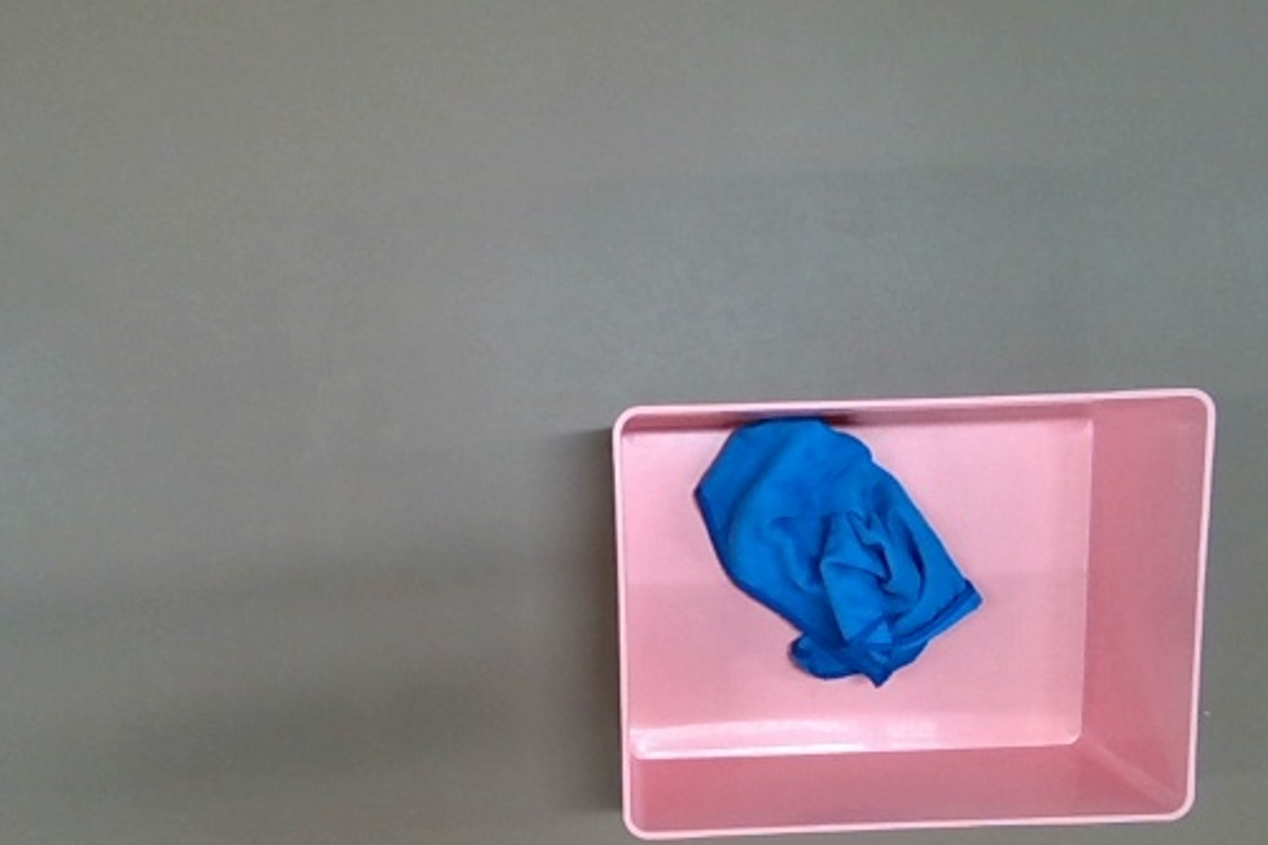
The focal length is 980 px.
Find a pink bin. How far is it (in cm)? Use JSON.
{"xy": [1047, 712], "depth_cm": 63.6}
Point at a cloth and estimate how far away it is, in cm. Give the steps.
Location: (818, 530)
Edge pixels: (737, 429), (913, 660)
Size in the image = √((913 - 737)² + (660 - 429)²) = 290 px
Actual size ≈ 17.9 cm
Depth = focal length · actual size / size in the image = 980 · 17.9 / 290 = 60.5 cm
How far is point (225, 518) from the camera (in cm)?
62.4
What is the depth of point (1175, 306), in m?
0.598
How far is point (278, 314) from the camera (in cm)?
60.6
